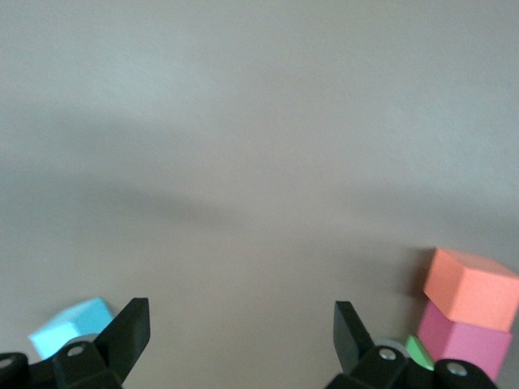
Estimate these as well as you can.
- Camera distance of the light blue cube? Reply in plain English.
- I'd estimate 36.9 cm.
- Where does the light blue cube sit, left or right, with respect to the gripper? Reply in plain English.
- Looks like left.
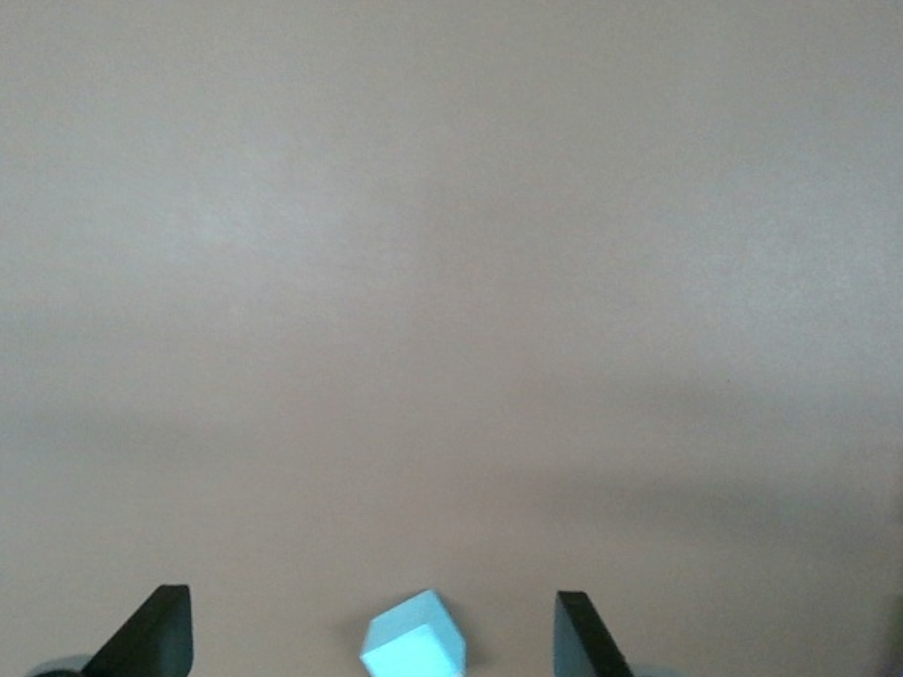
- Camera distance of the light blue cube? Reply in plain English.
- I'd estimate 48.4 cm.
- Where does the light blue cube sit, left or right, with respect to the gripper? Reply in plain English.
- Looks like right.
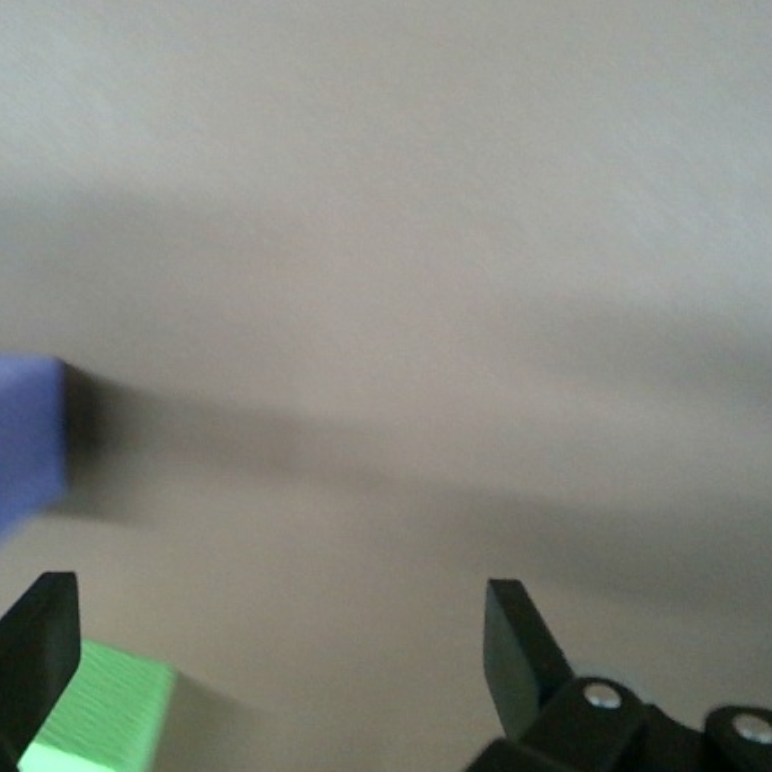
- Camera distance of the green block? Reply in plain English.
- I'd estimate 27.6 cm.
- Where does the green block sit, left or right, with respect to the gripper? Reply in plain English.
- Looks like left.
